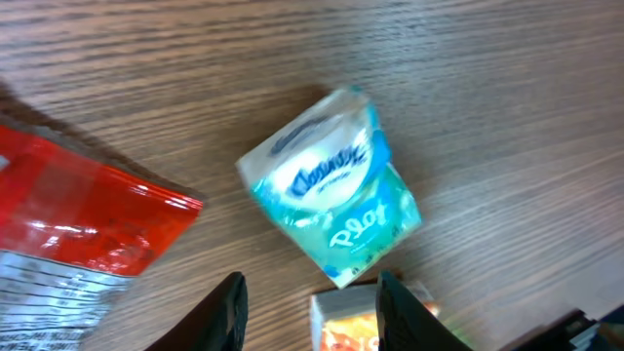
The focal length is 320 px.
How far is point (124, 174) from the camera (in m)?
0.108
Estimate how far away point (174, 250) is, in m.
0.132
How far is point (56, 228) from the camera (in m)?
0.091
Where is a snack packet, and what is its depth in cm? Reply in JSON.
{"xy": [322, 178], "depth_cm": 10.1}
